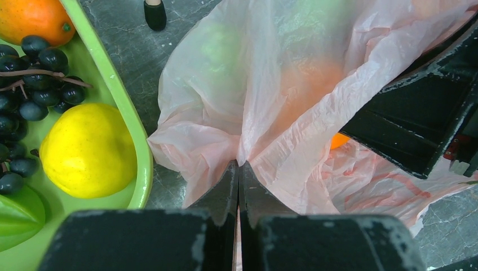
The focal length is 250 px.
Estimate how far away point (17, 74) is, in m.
0.173
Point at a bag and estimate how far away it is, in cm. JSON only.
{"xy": [279, 64], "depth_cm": 16.3}
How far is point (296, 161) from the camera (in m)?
0.148
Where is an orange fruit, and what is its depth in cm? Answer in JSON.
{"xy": [30, 17], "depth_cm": 18.7}
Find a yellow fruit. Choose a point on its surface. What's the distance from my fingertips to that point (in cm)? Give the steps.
Where the fingertips would meet: at (239, 166), depth ≈ 14.9 cm
Yellow fruit: at (87, 148), depth ≈ 16.9 cm
Forward = object depth - fingertip depth = 16.9 - 14.9 = 2.0 cm
Right of the fingertips ≈ -10.6 cm
Down from the fingertips ≈ -1.0 cm
Distance = √(forward² + right² + down²) = √(2.0² + (-10.6)² + (-1.0)²) = 10.8 cm
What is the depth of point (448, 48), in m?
0.121
